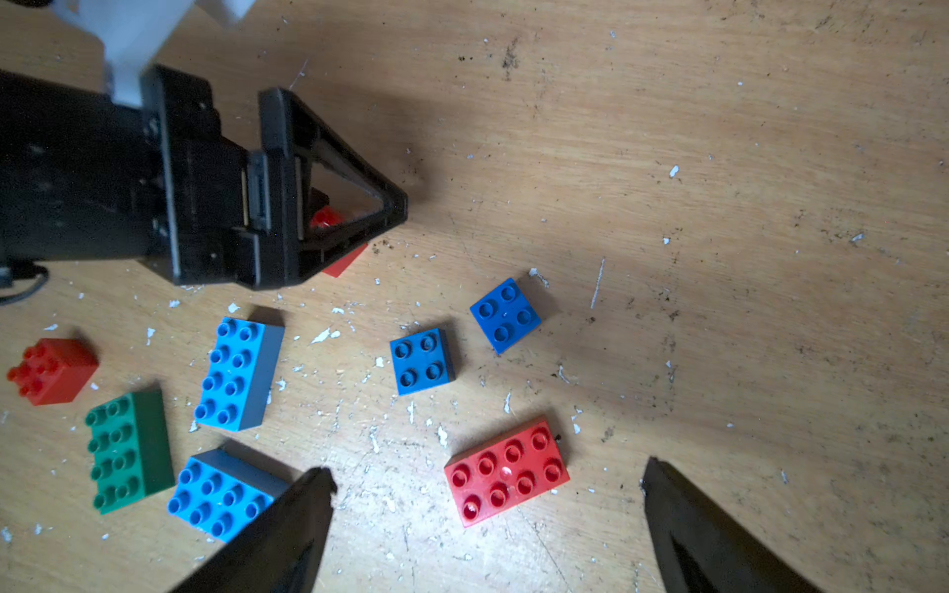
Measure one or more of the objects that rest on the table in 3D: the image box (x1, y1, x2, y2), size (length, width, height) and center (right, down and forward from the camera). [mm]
- blue toy brick: [194, 318, 284, 431], [61, 37, 23], [-151, 47, 219] mm

